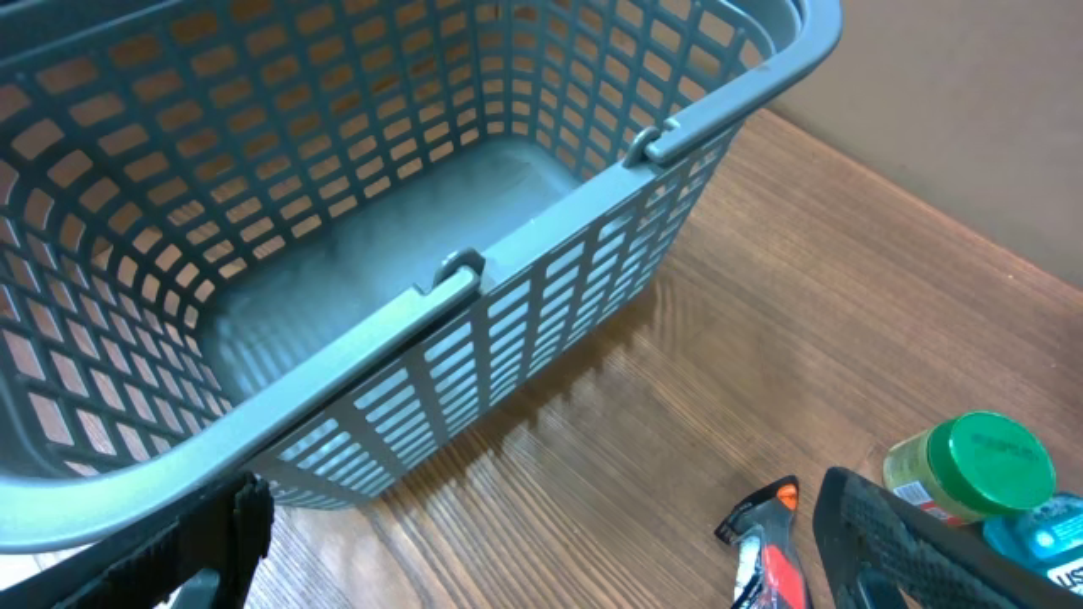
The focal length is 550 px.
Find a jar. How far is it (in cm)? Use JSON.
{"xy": [968, 471], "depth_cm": 35.6}
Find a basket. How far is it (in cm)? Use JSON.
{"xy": [347, 195], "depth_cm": 49.1}
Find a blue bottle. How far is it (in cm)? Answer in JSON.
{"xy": [1036, 538], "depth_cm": 35.6}
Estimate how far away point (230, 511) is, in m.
0.086
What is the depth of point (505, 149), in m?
0.561
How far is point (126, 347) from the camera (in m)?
0.311
